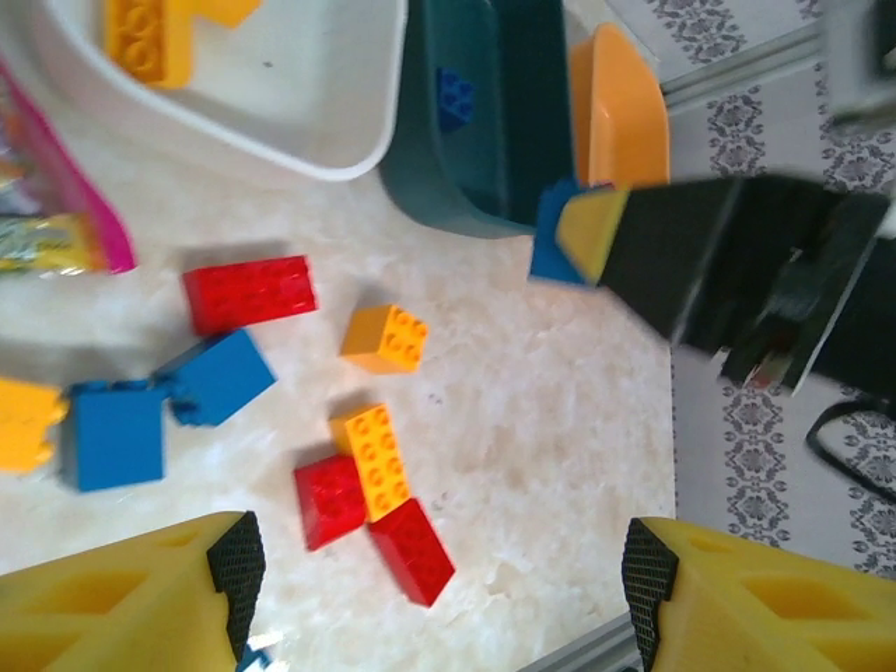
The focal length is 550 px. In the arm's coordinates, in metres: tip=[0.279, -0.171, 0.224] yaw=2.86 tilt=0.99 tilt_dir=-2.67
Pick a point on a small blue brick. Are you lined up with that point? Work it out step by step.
Small blue brick: at (213, 381)
Where the gripper would land, going straight down: (100, 474)
Error right in the image ≈ 0.043 m
Error up in the image ≈ 0.039 m
Image right, in the arm's axes = (cos(yaw), sin(yaw)) = (cos(2.86), sin(2.86)) = (-0.961, 0.278)
Image up, in the arm's axes = (-sin(yaw), cos(yaw)) = (-0.278, -0.961)
Move = error right × image right + error up × image up = 0.043 × (-0.961, 0.278) + 0.039 × (-0.278, -0.961) = (-0.052, -0.026) m
Goal = tip + move = (0.279, -0.171) + (-0.052, -0.026) = (0.227, -0.197) m
Length of the move = √((-0.052)² + (-0.026)²) = 0.058 m
Lined up (within 0.02 m)? 0.058 ≥ 0.02, so no
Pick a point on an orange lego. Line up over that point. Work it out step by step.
Orange lego: at (384, 342)
Where the gripper would land, going straight down: (100, 474)
Error right in the image ≈ 0.138 m
Error up in the image ≈ 0.068 m
Image right, in the arm's axes = (cos(yaw), sin(yaw)) = (cos(2.86), sin(2.86)) = (-0.961, 0.278)
Image up, in the arm's axes = (-sin(yaw), cos(yaw)) = (-0.278, -0.961)
Move = error right × image right + error up × image up = 0.138 × (-0.961, 0.278) + 0.068 × (-0.278, -0.961) = (-0.152, -0.027) m
Goal = tip + move = (0.279, -0.171) + (-0.152, -0.027) = (0.127, -0.198) m
Length of the move = √((-0.152)² + (-0.027)²) = 0.154 m
Lined up already (within 0.02 m)? 0.154 ≥ 0.02, so no
